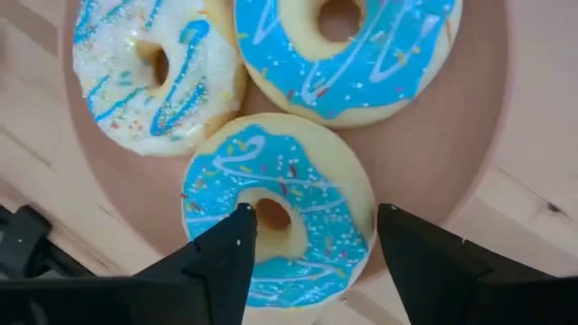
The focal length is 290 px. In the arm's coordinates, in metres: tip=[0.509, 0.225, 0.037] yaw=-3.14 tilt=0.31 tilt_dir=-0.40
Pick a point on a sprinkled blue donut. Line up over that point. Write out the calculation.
Sprinkled blue donut: at (275, 217)
Going straight down, the gripper lands at: (316, 214)
Gap right in the picture ≈ -0.016 m
Gap up in the picture ≈ -0.004 m
Picture right, in the arm's axes = (cos(yaw), sin(yaw)) = (cos(-3.14), sin(-3.14)) = (-1.000, -0.002)
Picture up, in the arm's axes = (-sin(yaw), cos(yaw)) = (0.002, -1.000)
Move = gap right × picture right + gap up × picture up = -0.016 × (-1.000, -0.002) + (-0.004) × (0.002, -1.000) = (0.016, 0.004) m
Goal = tip + move = (0.509, 0.225) + (0.016, 0.004) = (0.525, 0.229) m
Length of the move = √(0.016² + 0.004²) = 0.016 m
Lined up already (within 0.02 m)? 0.016 < 0.02, so yes
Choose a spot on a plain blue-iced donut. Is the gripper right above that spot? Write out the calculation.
Plain blue-iced donut: at (348, 49)
Going straight down, the gripper lands at: (316, 214)
Gap right in the picture ≈ 0.008 m
Gap up in the picture ≈ 0.059 m
Picture right, in the arm's axes = (cos(yaw), sin(yaw)) = (cos(-3.14), sin(-3.14)) = (-1.000, -0.002)
Picture up, in the arm's axes = (-sin(yaw), cos(yaw)) = (0.002, -1.000)
Move = gap right × picture right + gap up × picture up = 0.008 × (-1.000, -0.002) + 0.059 × (0.002, -1.000) = (-0.008, -0.059) m
Goal = tip + move = (0.509, 0.225) + (-0.008, -0.059) = (0.501, 0.166) m
Length of the move = √((-0.008)² + (-0.059)²) = 0.060 m
Lined up (within 0.02 m)? 0.060 ≥ 0.02, so no
